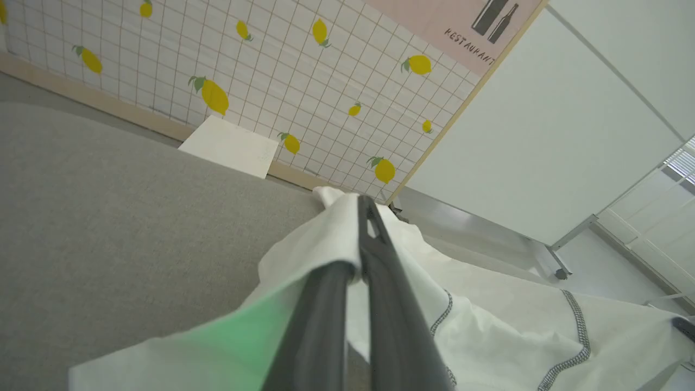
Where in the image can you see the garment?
[489, 325]

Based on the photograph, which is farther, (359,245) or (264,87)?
(264,87)

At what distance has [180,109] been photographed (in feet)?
2.66

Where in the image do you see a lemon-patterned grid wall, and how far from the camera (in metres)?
[244, 70], 0.749 metres

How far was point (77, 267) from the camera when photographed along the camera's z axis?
0.663 ft

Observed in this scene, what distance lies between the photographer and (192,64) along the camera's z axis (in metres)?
0.73

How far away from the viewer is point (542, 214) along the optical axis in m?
1.41

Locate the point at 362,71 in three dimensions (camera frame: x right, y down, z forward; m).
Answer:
(0.047, -0.326, 0.761)

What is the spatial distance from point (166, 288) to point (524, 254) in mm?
1820

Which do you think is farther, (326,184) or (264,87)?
(326,184)

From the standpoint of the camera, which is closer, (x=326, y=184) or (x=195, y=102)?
(x=195, y=102)

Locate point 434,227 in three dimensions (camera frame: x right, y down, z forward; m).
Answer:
(0.441, 0.208, 1.325)

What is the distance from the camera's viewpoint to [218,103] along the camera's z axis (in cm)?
80.4

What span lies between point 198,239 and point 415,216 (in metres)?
1.18

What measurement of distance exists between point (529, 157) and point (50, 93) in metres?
1.79

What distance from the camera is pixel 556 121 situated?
1085mm

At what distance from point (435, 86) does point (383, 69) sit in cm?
16.7

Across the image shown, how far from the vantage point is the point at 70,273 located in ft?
0.65

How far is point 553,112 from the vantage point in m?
1.06
